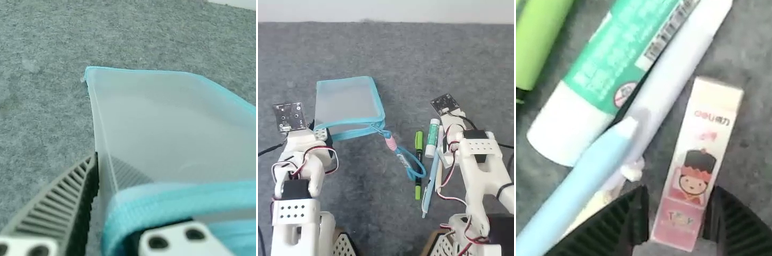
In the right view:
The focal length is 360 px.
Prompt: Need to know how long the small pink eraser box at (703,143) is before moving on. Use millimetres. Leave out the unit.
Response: 63

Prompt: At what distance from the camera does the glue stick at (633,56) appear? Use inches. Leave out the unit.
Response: 4.3

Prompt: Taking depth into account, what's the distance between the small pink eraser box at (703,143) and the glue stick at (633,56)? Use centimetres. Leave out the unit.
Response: 3.7

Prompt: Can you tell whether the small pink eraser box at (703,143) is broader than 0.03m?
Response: No.

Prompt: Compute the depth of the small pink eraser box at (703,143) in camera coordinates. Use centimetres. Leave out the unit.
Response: 12.3

